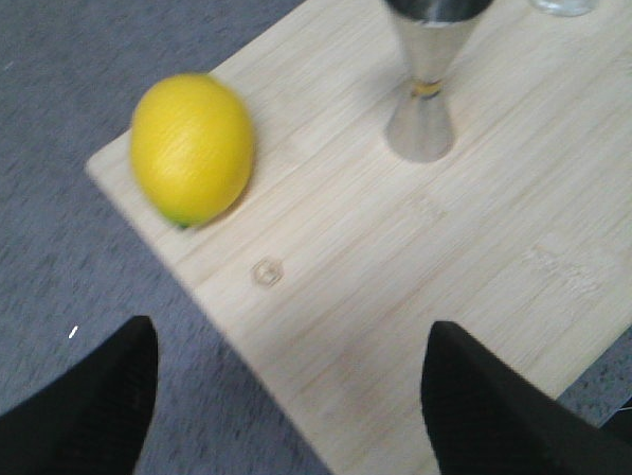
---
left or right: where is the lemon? Left
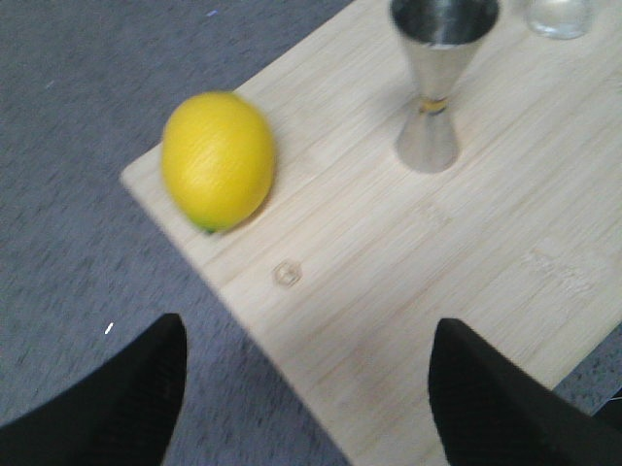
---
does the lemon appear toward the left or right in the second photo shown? Left
